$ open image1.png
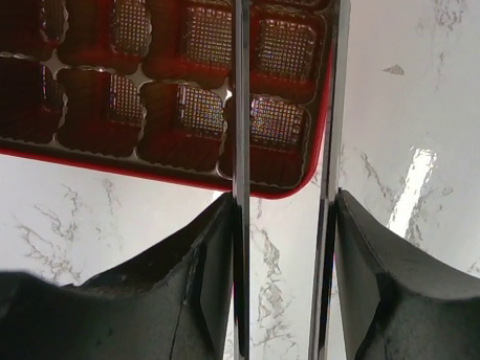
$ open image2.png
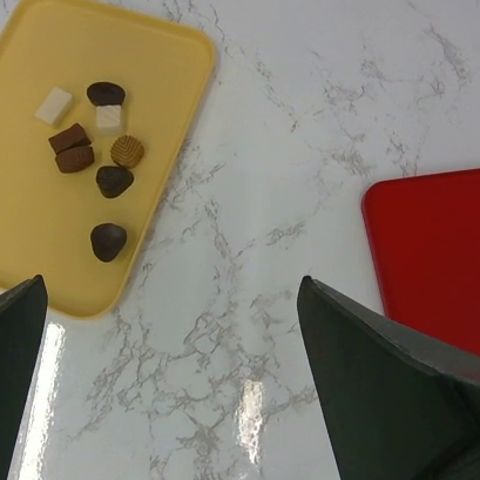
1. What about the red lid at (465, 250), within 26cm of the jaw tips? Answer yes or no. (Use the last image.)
no
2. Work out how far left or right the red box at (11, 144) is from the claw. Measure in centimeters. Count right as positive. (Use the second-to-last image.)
-14.2
